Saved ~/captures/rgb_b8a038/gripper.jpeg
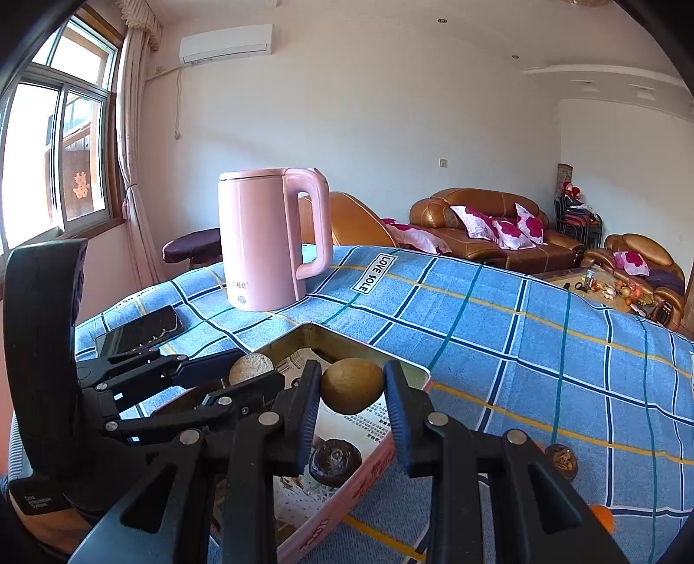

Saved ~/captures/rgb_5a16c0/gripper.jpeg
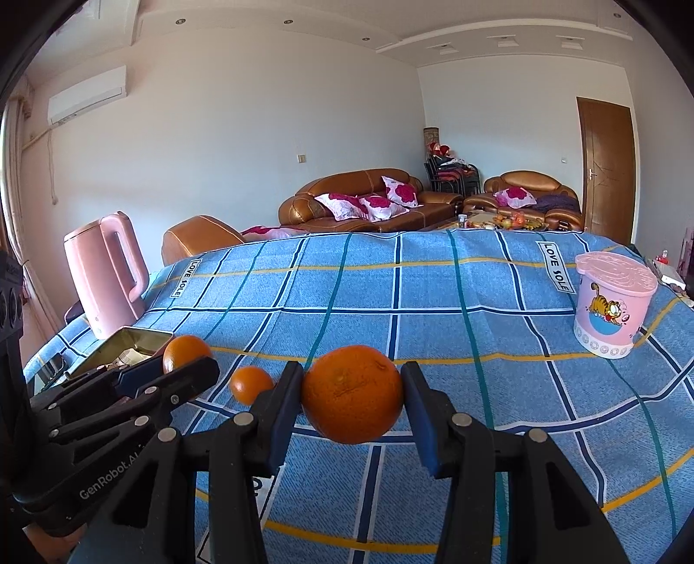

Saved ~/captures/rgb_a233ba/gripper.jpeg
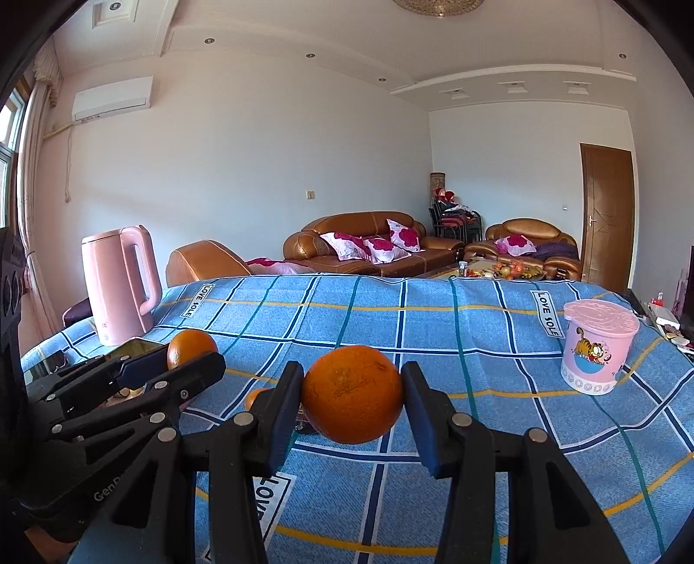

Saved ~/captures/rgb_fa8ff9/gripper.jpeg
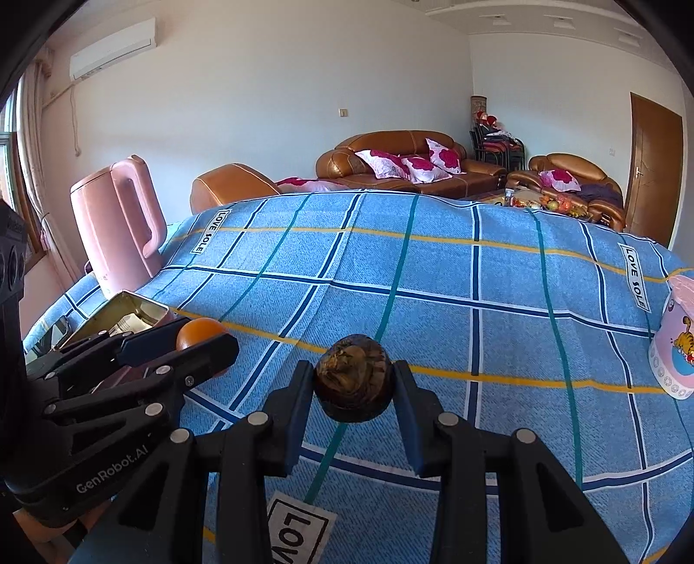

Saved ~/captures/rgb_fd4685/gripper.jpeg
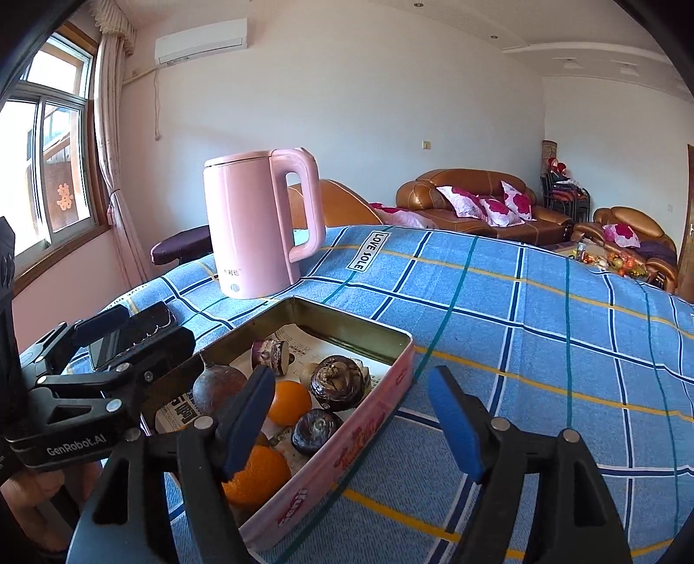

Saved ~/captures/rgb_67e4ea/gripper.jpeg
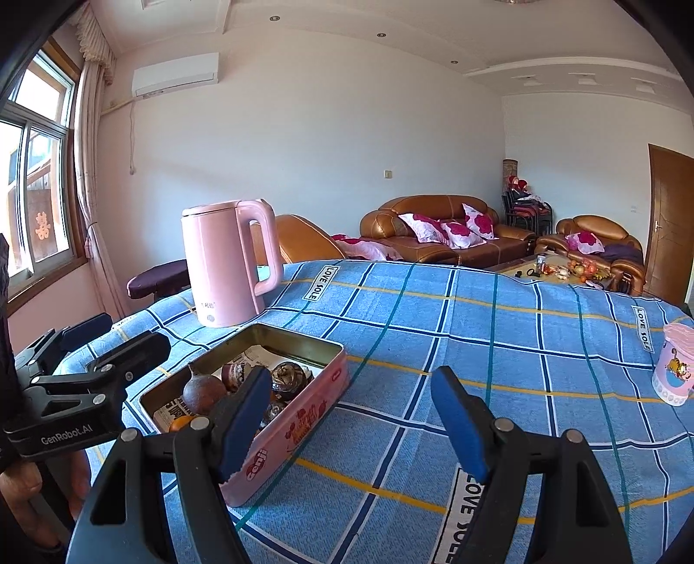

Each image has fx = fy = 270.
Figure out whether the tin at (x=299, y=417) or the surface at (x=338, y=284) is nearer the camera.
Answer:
Pretty sure it's the tin at (x=299, y=417).
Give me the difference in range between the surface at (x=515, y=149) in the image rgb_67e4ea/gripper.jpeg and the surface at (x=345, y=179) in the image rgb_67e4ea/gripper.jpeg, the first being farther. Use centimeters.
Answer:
It's 79.6 cm deeper.
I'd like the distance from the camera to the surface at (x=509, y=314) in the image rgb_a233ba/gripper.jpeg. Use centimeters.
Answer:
Close to 33.2 cm.
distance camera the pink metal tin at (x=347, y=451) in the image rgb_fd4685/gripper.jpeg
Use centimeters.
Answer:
It's 14.9 cm away.
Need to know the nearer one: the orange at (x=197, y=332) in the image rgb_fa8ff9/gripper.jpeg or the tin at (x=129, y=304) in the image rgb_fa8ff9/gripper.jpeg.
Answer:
The orange is the nearer one.
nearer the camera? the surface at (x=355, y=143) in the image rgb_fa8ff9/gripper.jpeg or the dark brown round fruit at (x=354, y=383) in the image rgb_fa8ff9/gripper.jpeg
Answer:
Looks like the dark brown round fruit at (x=354, y=383) in the image rgb_fa8ff9/gripper.jpeg.
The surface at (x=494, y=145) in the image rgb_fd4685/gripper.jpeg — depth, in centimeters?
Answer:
The camera is 258.4 cm from the surface at (x=494, y=145) in the image rgb_fd4685/gripper.jpeg.
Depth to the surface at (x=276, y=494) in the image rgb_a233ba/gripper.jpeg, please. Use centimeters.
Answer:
14.9 cm or so.
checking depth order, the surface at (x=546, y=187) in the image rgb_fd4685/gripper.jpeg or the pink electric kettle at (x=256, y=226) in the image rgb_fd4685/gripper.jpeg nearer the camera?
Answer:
The pink electric kettle at (x=256, y=226) in the image rgb_fd4685/gripper.jpeg, it seems.
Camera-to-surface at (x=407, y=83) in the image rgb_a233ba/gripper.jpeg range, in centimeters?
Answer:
Maybe 284.8 cm.
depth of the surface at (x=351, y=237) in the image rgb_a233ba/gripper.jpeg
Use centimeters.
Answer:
The surface at (x=351, y=237) in the image rgb_a233ba/gripper.jpeg sits about 248.2 cm away.
